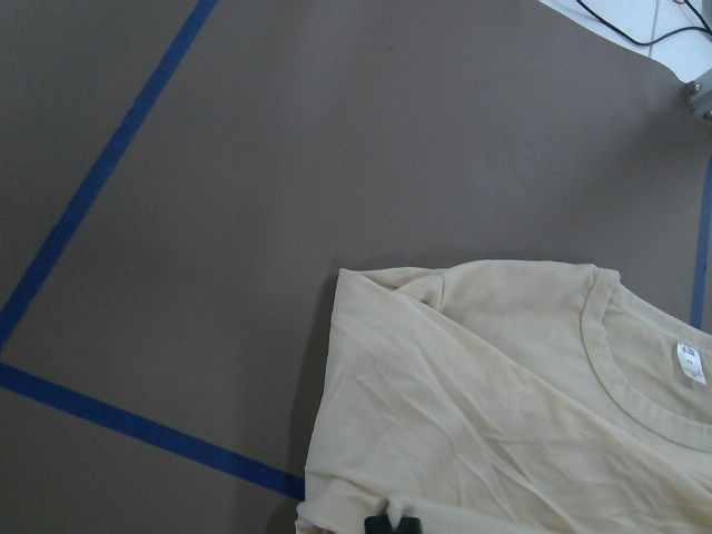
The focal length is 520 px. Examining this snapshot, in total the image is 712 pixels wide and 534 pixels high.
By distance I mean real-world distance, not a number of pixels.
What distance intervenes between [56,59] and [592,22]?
22.13 inches

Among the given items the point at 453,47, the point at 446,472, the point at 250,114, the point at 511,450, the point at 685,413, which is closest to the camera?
the point at 446,472

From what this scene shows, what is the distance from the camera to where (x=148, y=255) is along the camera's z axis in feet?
0.911

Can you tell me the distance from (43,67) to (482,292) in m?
0.287

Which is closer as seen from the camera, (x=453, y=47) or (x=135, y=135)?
(x=135, y=135)

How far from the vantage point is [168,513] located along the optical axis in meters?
0.246

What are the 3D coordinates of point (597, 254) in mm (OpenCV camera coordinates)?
(171, -11, 367)

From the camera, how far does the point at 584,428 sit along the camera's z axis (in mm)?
316

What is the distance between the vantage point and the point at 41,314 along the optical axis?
25.5 cm

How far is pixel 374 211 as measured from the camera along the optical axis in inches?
12.79

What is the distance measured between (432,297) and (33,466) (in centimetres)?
21.5

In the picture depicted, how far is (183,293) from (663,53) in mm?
630

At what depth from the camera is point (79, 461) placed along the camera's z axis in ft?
0.792

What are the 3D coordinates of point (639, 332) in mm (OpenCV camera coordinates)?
(194, 43, 355)

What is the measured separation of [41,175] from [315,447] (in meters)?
0.202

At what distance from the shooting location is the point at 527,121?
38.3cm

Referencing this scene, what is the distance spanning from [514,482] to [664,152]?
0.295m

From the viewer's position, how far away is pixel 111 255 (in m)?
0.272

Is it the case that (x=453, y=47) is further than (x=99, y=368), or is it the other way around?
(x=453, y=47)

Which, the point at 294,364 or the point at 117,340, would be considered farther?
the point at 294,364

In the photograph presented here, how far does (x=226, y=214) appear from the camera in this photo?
0.973 ft

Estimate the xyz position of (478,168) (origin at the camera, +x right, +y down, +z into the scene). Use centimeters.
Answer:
(8.5, -7.0, 35.8)

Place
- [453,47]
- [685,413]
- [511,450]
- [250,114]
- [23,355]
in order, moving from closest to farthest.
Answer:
[23,355]
[511,450]
[250,114]
[685,413]
[453,47]
